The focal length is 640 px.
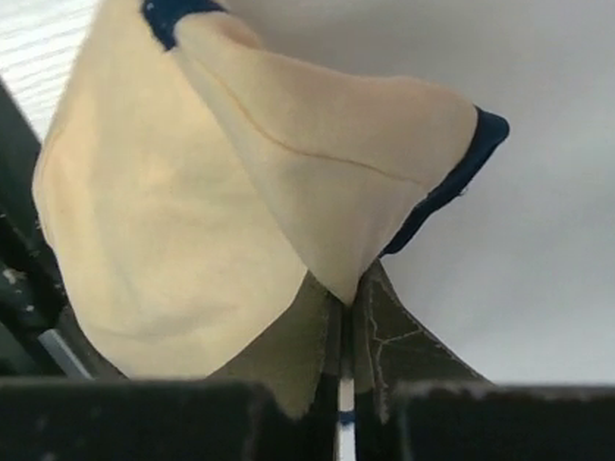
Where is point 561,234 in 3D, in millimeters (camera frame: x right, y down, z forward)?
(127, 2, 307)

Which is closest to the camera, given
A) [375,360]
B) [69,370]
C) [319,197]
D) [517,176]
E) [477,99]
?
[375,360]

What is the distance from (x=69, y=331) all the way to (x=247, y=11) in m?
0.184

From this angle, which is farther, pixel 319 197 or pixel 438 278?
pixel 438 278

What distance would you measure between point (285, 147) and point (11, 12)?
17.2cm

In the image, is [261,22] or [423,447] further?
[261,22]

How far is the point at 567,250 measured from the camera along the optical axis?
312 mm

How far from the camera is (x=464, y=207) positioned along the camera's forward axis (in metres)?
0.295

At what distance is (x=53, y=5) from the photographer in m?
0.240

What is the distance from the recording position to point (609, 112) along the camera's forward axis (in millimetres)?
272

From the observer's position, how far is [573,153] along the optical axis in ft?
0.927

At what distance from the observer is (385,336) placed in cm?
9.3

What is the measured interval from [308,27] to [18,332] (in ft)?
0.663

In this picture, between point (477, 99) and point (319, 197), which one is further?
point (477, 99)

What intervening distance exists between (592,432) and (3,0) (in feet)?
0.854

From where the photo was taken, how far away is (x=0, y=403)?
0.118 ft

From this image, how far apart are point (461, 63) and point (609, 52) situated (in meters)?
0.065

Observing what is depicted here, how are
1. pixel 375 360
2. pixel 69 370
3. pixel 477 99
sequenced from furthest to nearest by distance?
1. pixel 69 370
2. pixel 477 99
3. pixel 375 360

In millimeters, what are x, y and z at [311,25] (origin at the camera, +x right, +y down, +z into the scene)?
(2, -81, 246)

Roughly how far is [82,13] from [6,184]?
8.9 cm

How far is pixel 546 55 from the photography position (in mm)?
256

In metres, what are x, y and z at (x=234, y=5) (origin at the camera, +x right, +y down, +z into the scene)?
(-0.028, -0.087, 0.241)

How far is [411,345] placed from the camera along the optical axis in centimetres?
8.9
